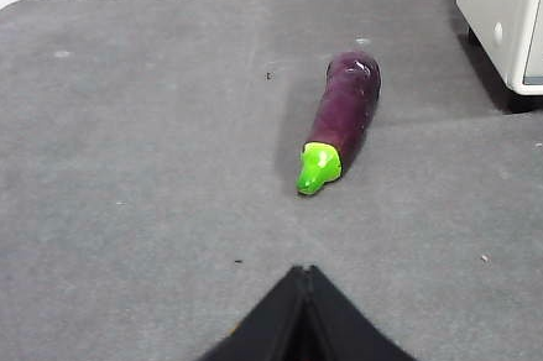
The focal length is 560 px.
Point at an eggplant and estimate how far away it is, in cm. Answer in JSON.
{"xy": [350, 97], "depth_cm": 40.1}
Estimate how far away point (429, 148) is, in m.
0.399
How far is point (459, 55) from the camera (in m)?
0.538
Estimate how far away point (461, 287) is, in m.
0.287
